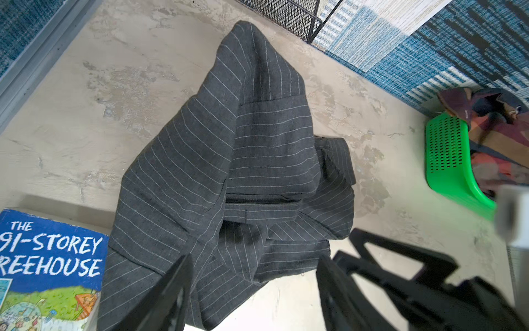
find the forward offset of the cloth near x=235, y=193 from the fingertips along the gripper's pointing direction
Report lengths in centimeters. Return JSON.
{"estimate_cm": 13.0}
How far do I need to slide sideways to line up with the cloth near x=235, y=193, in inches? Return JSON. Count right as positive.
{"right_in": -0.8}
